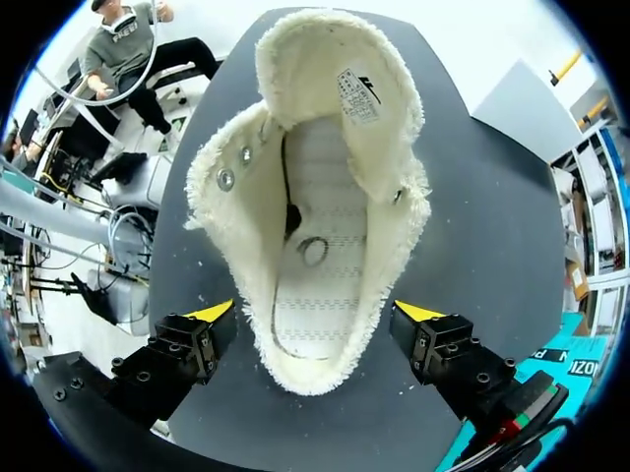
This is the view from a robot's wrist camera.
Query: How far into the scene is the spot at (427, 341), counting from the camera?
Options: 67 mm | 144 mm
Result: 67 mm
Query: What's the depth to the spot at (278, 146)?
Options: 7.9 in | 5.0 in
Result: 5.0 in
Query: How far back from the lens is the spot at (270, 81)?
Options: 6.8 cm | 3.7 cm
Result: 6.8 cm
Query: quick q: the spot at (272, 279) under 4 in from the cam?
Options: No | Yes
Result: No
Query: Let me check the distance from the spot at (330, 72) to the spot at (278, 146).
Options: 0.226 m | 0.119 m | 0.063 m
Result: 0.063 m
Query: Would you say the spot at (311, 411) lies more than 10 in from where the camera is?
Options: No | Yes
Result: No
